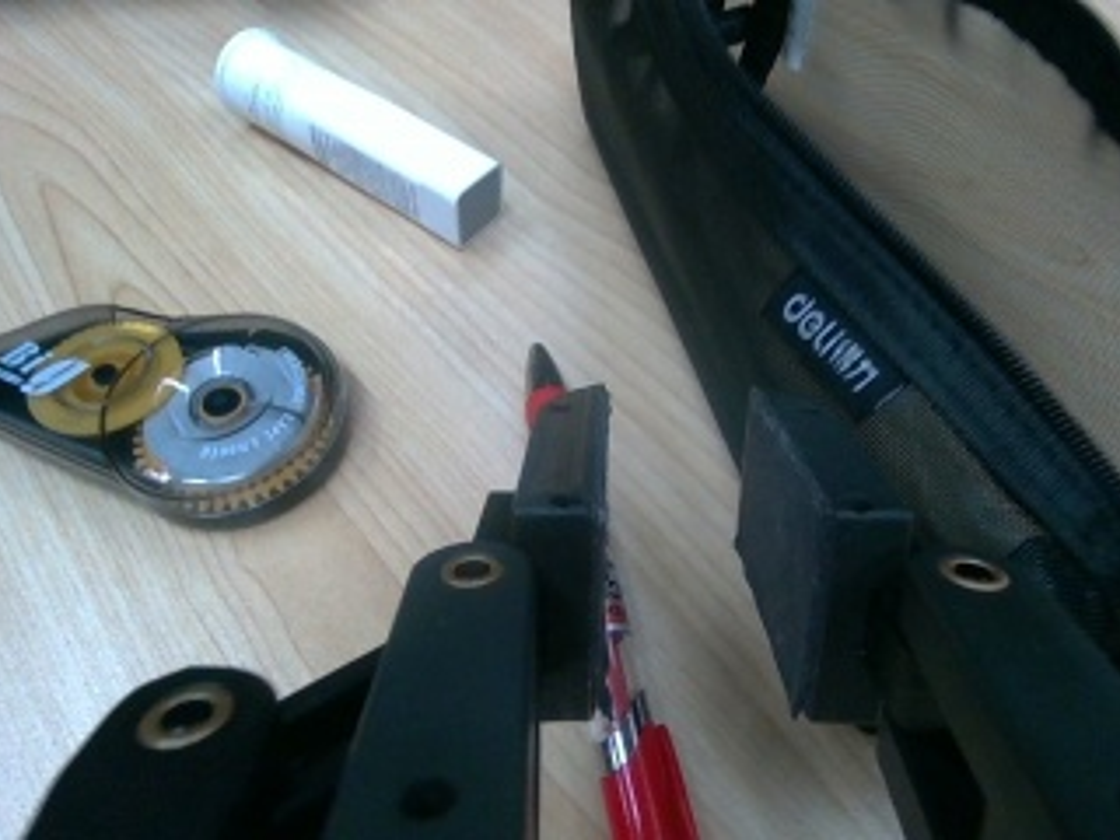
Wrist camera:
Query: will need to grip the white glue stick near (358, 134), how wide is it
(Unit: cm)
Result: My estimate is 2.5 cm.
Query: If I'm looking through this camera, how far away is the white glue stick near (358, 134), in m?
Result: Somewhere near 0.205 m.
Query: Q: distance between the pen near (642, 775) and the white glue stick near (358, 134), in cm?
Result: About 17.3 cm, straight-line.
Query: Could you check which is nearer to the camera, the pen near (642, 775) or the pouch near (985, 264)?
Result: It's the pen.
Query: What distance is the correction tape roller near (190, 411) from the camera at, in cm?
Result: 15.8 cm or so.
